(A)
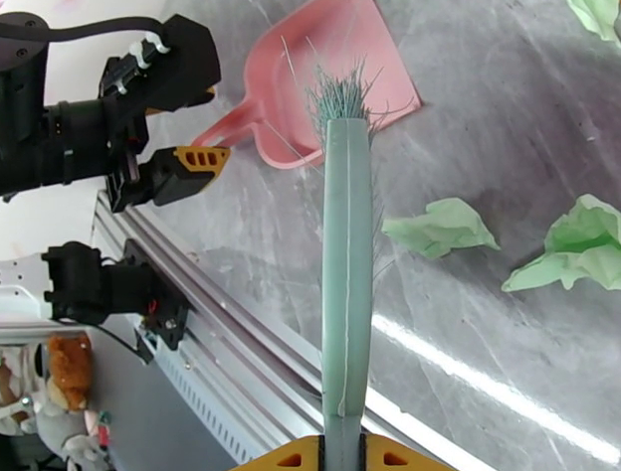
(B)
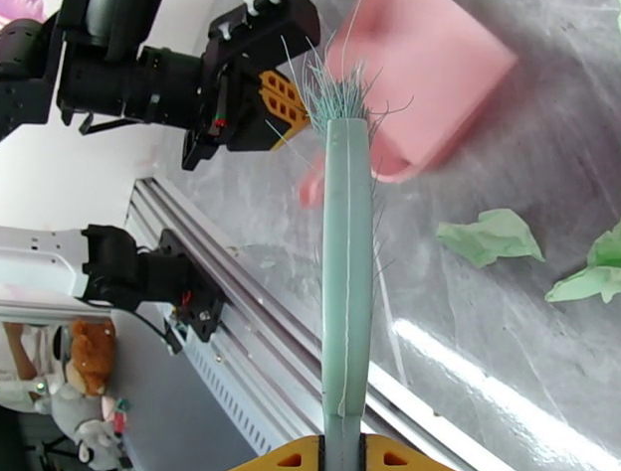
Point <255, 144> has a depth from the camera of 0.326 m.
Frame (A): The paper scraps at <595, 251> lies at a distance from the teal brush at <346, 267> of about 0.158 m.
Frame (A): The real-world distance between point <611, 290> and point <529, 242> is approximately 0.055 m.
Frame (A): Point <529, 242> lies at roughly 0.208 m from the camera.
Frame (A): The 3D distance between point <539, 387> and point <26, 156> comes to 0.342 m.
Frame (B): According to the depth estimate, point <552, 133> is 0.219 m from the camera.
